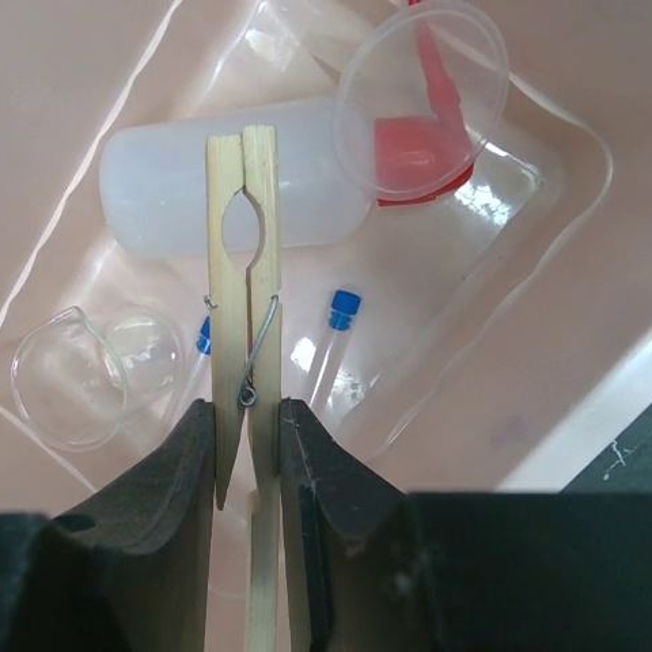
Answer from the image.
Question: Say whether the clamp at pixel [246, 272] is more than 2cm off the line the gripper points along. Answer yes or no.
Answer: yes

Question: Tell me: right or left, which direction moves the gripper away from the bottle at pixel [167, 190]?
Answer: right

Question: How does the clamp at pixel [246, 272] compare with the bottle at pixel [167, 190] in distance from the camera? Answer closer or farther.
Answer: closer

